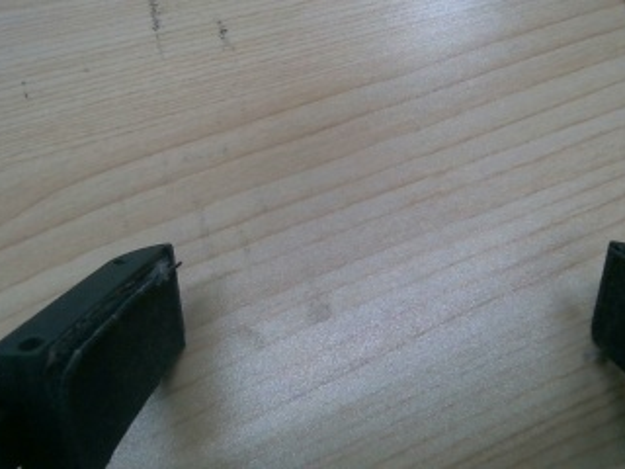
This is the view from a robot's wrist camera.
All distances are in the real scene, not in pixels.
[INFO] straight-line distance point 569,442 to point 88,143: 5.9 in
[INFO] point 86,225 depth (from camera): 4.7 in
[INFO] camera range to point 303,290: 4.3 in
